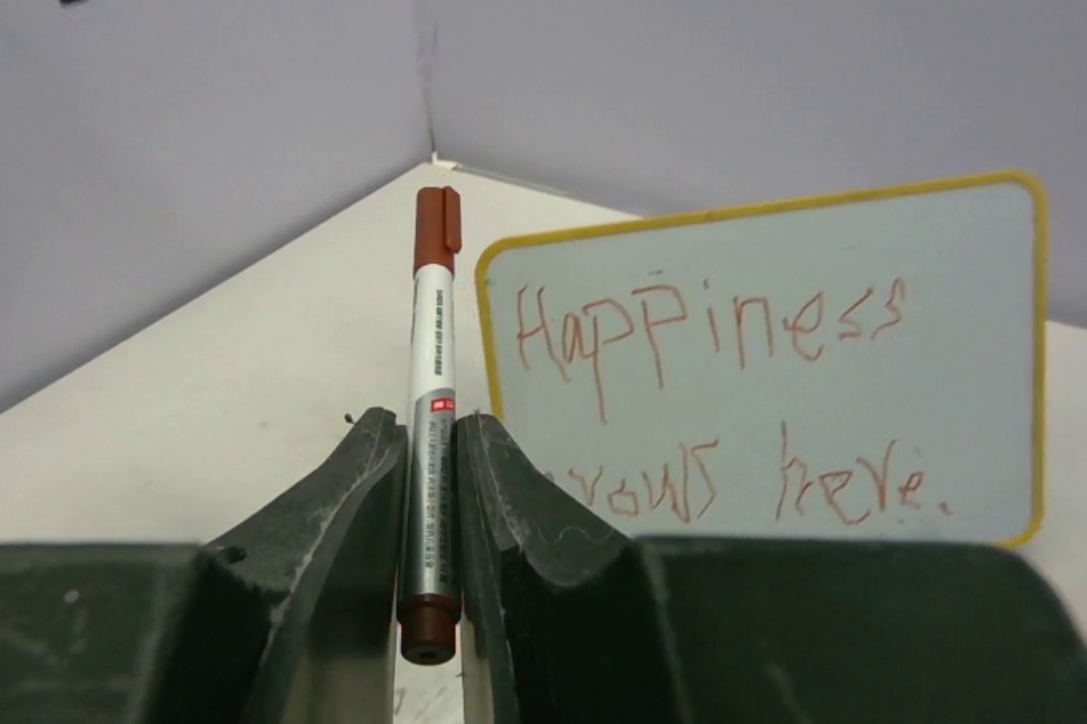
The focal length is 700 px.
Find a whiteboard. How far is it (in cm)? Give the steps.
Location: (766, 360)
Edge pixels: (486, 358), (1041, 358)
Apparent size = 1041 - 486 = 555 px
Physical size ≈ 29.9 cm
Depth = focal length * physical size / apparent size = 700 * 29.9 / 555 = 37.7 cm
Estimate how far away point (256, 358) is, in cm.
65.2
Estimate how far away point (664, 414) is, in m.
0.376
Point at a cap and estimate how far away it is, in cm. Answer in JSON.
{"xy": [437, 200], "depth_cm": 21.1}
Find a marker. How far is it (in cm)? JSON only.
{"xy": [427, 576], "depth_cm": 10.9}
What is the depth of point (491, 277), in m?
0.365
